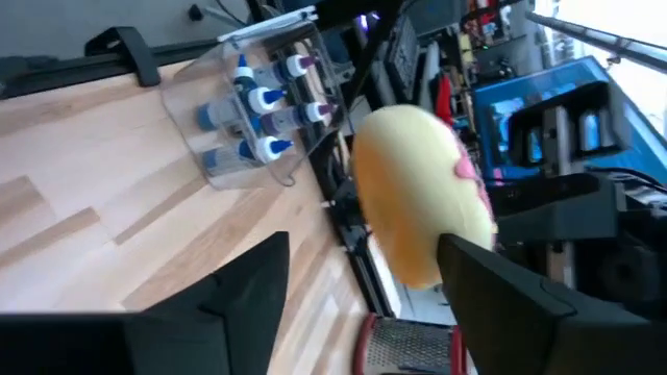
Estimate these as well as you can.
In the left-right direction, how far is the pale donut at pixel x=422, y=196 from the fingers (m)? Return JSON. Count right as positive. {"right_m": 0.018}
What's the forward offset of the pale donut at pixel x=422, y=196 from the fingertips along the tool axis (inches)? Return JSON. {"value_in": 0.2}
